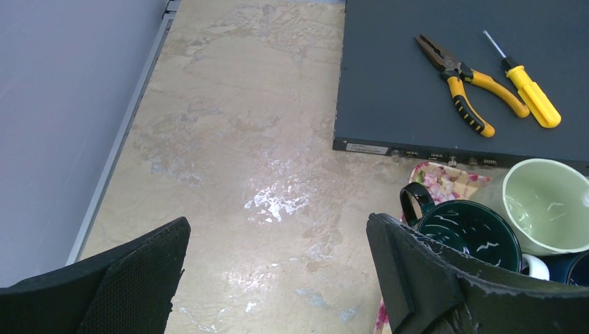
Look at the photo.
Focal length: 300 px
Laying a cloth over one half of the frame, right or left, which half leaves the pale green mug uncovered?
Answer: left
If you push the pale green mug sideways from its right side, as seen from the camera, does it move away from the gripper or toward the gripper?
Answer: toward the gripper
